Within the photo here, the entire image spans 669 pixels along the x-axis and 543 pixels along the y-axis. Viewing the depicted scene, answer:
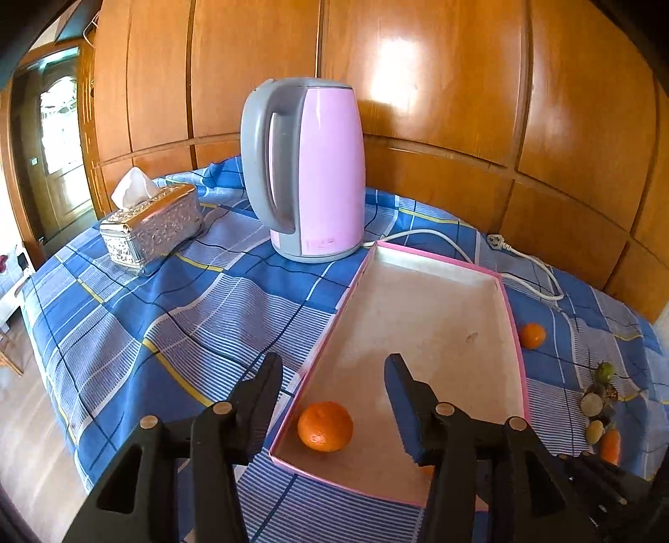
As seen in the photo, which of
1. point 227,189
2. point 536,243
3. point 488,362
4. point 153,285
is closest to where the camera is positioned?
point 488,362

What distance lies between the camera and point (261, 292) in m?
0.30

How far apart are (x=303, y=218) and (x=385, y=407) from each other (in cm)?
23.0

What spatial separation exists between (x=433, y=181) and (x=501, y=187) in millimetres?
139

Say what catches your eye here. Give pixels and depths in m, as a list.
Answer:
- pink-rimmed white tray (418,318): 0.274 m
- smaller orange (532,335): 0.236 m
- silver tissue box (155,226): 0.314 m
- pink kettle (314,167): 0.268 m

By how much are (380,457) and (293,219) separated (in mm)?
269

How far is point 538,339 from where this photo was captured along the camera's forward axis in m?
0.23

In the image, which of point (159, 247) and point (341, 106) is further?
point (159, 247)

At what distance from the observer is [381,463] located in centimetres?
15.4

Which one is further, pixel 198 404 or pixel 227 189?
pixel 227 189

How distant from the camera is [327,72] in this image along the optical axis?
0.36 metres

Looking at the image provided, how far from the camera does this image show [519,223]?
0.40 meters

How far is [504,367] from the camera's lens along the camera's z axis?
212 mm

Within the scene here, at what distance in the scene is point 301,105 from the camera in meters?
0.22

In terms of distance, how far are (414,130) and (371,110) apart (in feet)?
0.28

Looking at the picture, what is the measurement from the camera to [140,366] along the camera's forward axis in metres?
0.18

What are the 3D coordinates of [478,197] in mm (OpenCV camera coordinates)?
(280, -179, 412)

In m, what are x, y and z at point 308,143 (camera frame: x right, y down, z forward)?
(-0.026, -0.162, 0.250)
